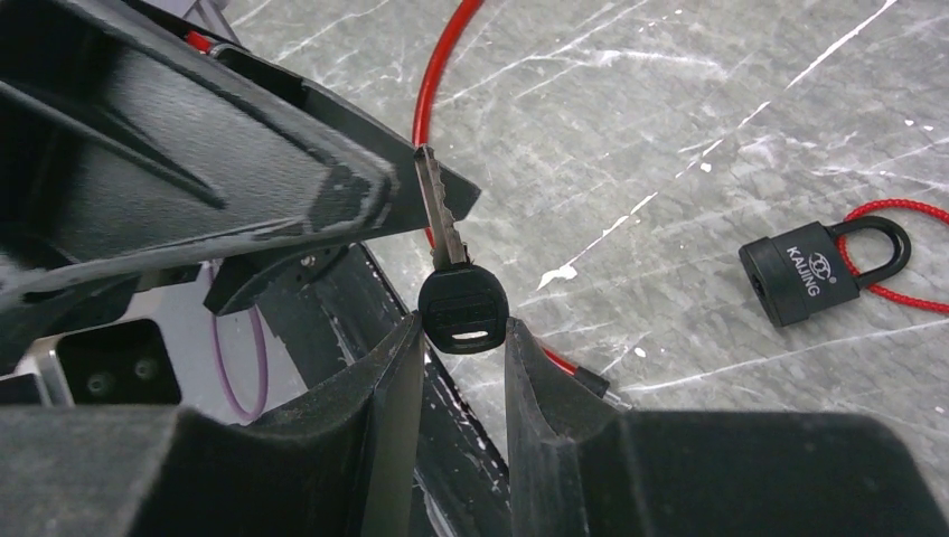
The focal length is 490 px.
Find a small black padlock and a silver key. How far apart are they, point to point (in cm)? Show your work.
Small black padlock: pixel (801, 279), depth ≈ 29.8 cm
Silver key: pixel (449, 254), depth ≈ 14.4 cm
Gap in the image plane ≈ 20.7 cm
Depth gap = 29.8 - 14.4 = 15.4 cm
Total distance = √(gap in the image plane² + depth gap²) = √(20.7² + 15.4²) = 25.8 cm
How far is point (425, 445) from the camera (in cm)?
40.1
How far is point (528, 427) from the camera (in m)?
0.07
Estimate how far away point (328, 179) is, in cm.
9.5
